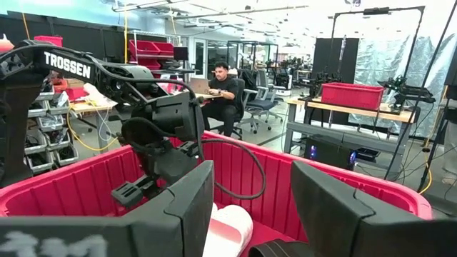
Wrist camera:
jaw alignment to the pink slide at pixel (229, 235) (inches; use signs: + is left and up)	(+0, -13)
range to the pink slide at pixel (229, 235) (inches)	19
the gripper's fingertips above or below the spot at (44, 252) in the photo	above
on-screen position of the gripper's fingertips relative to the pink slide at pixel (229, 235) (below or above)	above
